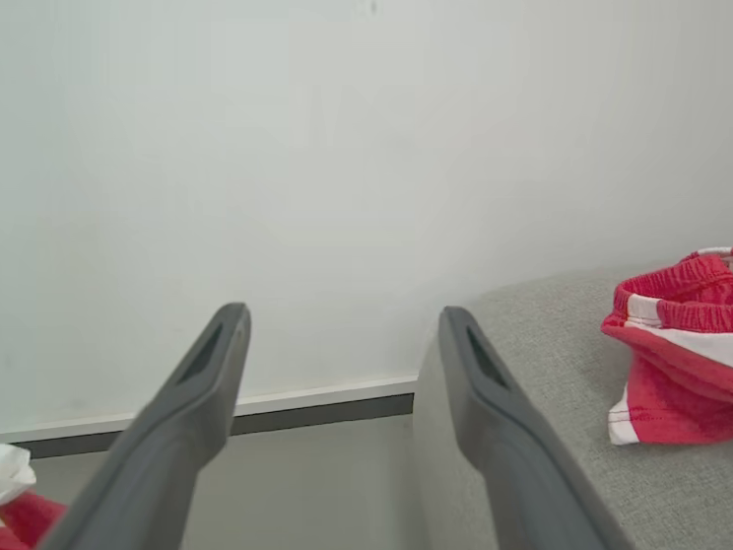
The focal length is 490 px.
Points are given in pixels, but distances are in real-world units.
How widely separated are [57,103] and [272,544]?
0.614m

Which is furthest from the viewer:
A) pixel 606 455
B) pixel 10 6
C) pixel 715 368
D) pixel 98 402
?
pixel 98 402

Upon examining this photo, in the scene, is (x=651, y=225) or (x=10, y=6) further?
(x=651, y=225)

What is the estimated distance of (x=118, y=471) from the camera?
67 millimetres

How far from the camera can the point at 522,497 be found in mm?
67

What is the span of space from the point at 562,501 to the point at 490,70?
598 millimetres

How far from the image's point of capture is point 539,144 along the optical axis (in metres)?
0.622

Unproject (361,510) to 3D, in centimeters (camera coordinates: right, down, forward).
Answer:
(-1.0, 31.8, 64.0)

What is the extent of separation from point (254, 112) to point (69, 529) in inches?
23.07

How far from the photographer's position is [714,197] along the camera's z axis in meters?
0.665

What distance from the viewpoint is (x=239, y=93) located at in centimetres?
57.7

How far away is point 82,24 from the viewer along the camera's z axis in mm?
536

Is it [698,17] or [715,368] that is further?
[698,17]

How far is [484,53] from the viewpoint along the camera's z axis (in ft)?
1.886

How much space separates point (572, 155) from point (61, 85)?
0.637m

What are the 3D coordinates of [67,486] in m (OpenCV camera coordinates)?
(-0.466, 0.328, 0.711)

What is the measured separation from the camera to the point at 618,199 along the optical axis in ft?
2.160

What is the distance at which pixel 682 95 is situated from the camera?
605 millimetres

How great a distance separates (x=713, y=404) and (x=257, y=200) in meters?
0.528

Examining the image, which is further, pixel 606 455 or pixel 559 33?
pixel 559 33

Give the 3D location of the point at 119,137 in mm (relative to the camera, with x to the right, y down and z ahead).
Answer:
(-308, -171, 588)

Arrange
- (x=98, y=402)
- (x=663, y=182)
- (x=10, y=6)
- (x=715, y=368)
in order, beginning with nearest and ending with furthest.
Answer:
(x=715, y=368) < (x=10, y=6) < (x=663, y=182) < (x=98, y=402)

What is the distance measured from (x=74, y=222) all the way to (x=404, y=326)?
48.0cm
